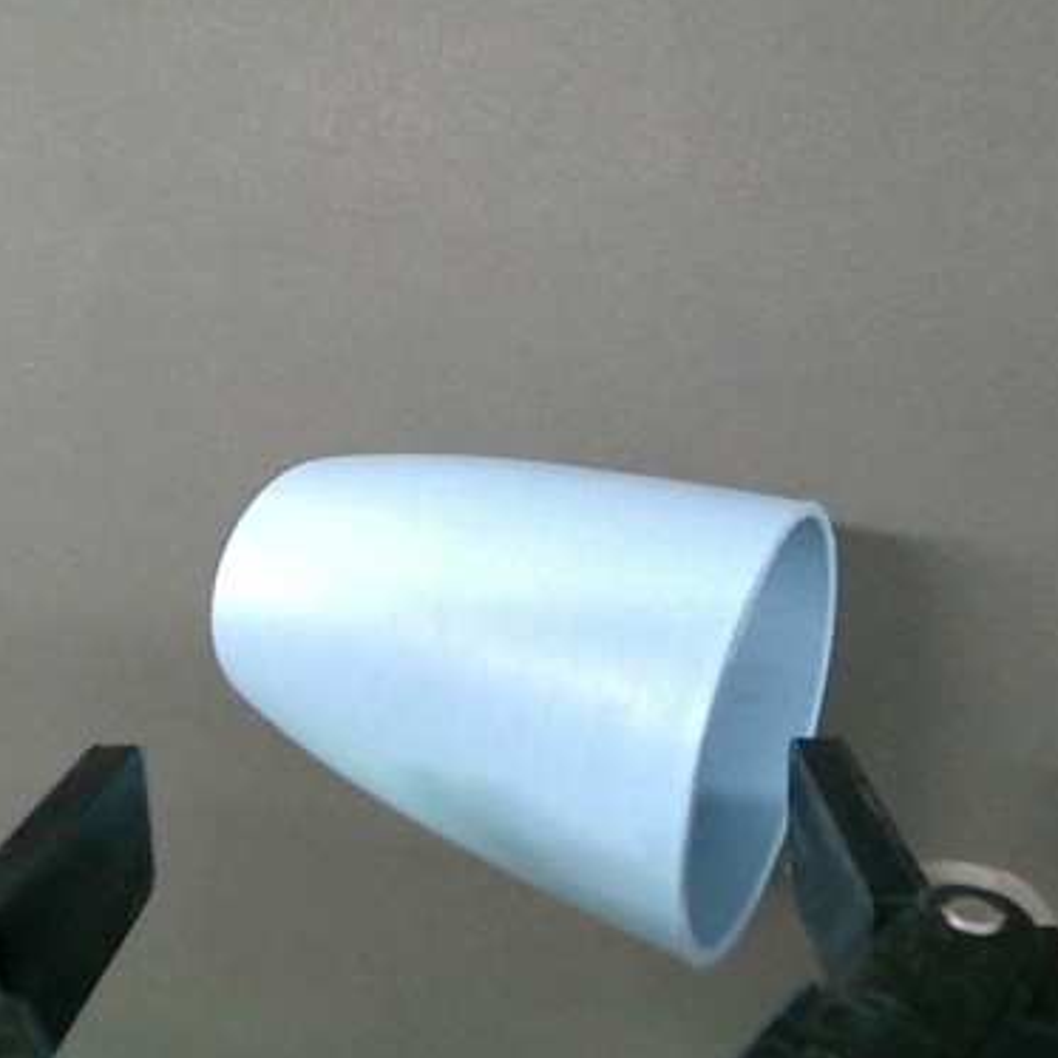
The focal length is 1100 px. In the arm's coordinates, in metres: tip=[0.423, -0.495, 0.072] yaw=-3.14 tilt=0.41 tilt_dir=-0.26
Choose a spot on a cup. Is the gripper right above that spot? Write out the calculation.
Cup: at (509, 713)
Spot straight below the gripper: (491, 800)
Error right in the picture ≈ 0.004 m
Error up in the picture ≈ 0.014 m
Picture right, in the arm's axes = (cos(yaw), sin(yaw)) = (cos(-3.14), sin(-3.14)) = (-1.000, -0.002)
Picture up, in the arm's axes = (-sin(yaw), cos(yaw)) = (0.002, -1.000)
Move = error right × picture right + error up × picture up = 0.004 × (-1.000, -0.002) + 0.014 × (0.002, -1.000) = (-0.004, -0.014) m
Goal = tip + move = (0.423, -0.495) + (-0.004, -0.014) = (0.419, -0.509) m
Length of the move = √((-0.004)² + (-0.014)²) = 0.015 m
Lined up (within 0.02 m)? 0.015 < 0.02, so yes
